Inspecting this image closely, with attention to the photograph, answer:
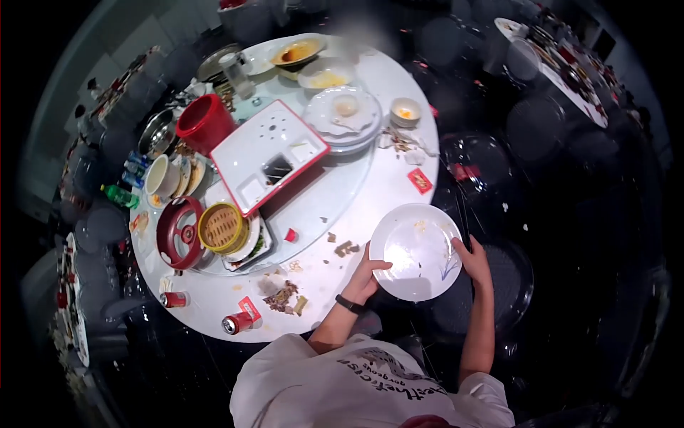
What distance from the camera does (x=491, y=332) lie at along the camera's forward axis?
1.103ft

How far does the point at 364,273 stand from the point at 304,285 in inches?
12.49

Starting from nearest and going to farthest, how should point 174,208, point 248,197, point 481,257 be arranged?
point 481,257
point 248,197
point 174,208

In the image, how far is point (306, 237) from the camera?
72.3cm

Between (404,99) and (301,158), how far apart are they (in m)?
0.473

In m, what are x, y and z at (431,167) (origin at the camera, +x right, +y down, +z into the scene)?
(0.316, -0.197, 0.761)

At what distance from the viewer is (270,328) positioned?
670 millimetres

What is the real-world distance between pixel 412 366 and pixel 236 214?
0.681 meters

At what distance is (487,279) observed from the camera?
365 millimetres

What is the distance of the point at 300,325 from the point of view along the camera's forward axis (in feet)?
2.233

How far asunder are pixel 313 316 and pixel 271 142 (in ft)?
1.998

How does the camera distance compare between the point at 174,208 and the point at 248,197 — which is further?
the point at 174,208

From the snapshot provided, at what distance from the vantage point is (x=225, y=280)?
0.694 m

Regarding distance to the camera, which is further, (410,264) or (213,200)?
(213,200)

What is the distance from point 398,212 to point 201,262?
0.744 metres

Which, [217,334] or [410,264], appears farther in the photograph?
[217,334]

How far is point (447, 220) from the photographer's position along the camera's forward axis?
1.483 ft

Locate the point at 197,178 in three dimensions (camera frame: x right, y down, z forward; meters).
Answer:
(-0.635, -0.174, 0.757)

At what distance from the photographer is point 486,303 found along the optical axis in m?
0.354

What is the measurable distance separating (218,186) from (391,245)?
27.88 inches

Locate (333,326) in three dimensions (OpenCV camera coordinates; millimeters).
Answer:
(-29, 223, 421)

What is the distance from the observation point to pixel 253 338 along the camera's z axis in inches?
25.98

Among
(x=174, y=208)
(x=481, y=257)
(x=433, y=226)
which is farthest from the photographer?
(x=174, y=208)
